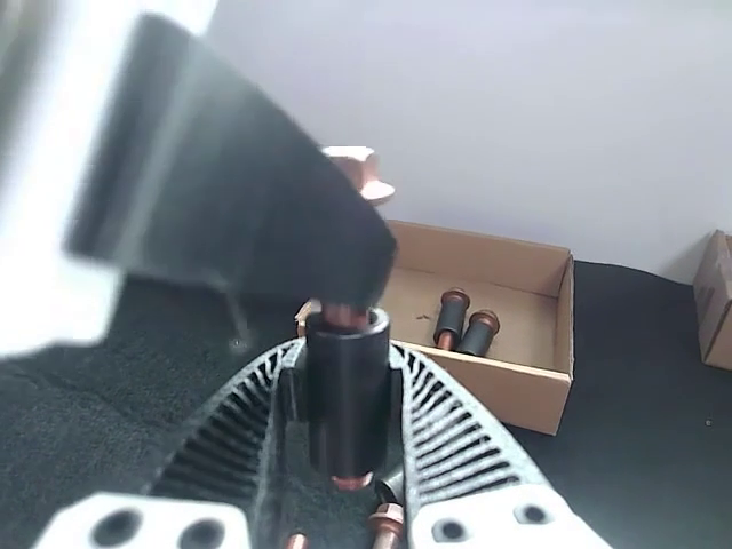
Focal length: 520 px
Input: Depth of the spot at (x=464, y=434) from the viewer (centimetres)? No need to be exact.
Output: 10 centimetres
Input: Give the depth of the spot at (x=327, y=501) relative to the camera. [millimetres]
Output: 251 millimetres
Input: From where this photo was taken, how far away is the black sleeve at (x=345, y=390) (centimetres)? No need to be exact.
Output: 12 centimetres
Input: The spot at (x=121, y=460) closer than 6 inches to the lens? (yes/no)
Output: no
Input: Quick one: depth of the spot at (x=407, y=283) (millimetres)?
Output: 415 millimetres
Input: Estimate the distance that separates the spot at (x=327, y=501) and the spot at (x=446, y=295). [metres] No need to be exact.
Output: 0.17 metres
